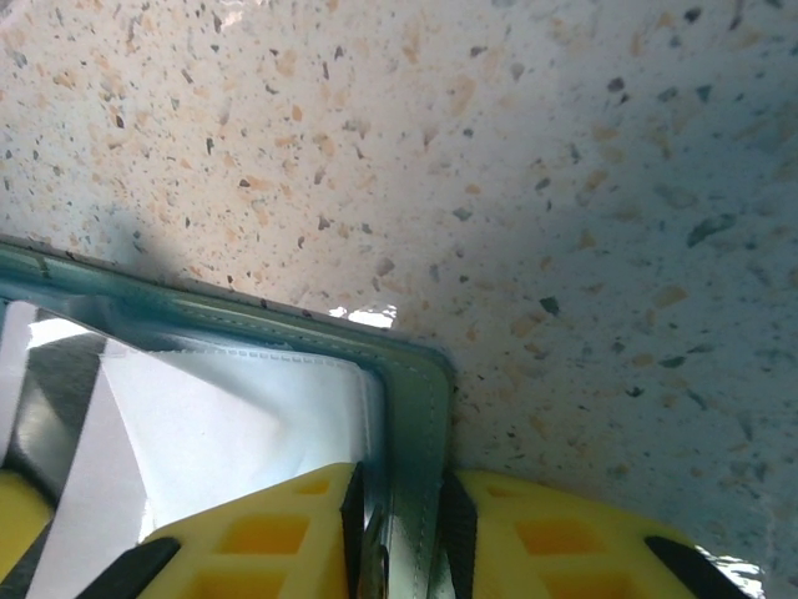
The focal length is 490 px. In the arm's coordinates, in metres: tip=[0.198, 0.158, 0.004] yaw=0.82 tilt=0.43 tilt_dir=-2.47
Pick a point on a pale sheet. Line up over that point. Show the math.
Pale sheet: pixel (212, 424)
Where the gripper would land: (408, 486)
Gap right in the picture ≈ -0.042 m
Gap up in the picture ≈ 0.006 m
Picture right, in the arm's axes = (cos(yaw), sin(yaw)) = (cos(0.82), sin(0.82)) = (0.682, 0.731)
Picture up, in the arm's axes = (-sin(yaw), cos(yaw)) = (-0.731, 0.682)
Move = gap right × picture right + gap up × picture up = -0.042 × (0.682, 0.731) + 0.006 × (-0.731, 0.682) = (-0.033, -0.027) m
Goal = tip + move = (0.198, 0.158) + (-0.033, -0.027) = (0.165, 0.131) m
Distance to move = √((-0.033)² + (-0.027)²) = 0.043 m
Lined up before the move (within 0.02 m)? 0.043 ≥ 0.02, so no
